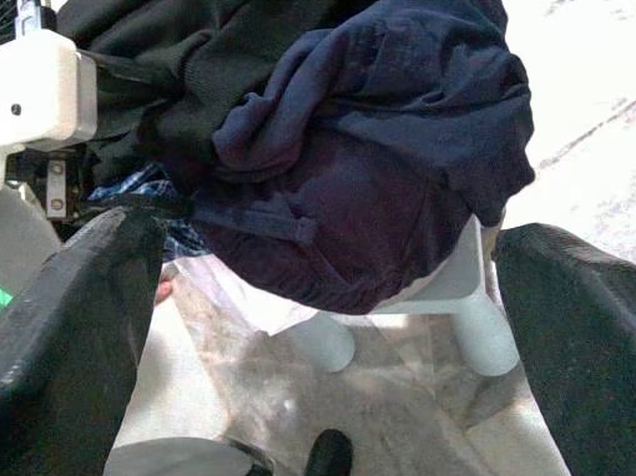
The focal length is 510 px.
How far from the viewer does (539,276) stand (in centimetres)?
8.6

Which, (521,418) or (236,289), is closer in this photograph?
(236,289)

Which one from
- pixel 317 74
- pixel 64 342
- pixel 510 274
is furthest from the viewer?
pixel 317 74

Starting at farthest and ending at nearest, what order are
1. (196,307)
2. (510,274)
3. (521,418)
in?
(196,307)
(521,418)
(510,274)

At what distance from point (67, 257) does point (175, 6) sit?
28.9cm

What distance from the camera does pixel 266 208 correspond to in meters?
0.303

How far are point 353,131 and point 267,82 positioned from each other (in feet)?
0.211

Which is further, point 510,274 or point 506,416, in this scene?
point 506,416

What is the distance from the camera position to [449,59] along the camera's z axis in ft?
0.988

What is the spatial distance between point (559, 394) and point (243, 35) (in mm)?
289

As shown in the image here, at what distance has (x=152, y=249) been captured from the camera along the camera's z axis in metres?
0.092

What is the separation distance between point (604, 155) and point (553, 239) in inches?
34.42

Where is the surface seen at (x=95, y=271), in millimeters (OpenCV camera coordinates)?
(-32, 5, 69)

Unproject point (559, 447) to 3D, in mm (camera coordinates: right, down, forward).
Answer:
(39, 34, 84)

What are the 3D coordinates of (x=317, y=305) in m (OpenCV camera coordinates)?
(-0.001, 0.048, 0.353)

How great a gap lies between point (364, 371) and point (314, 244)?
591 mm

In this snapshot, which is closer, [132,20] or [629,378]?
[629,378]

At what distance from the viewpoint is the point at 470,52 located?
0.309m

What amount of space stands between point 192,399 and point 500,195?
79.6 centimetres

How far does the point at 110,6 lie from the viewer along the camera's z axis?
12.83 inches

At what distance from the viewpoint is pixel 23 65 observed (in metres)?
0.209

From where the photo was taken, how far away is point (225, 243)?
0.321m

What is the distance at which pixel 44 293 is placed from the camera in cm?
6.4
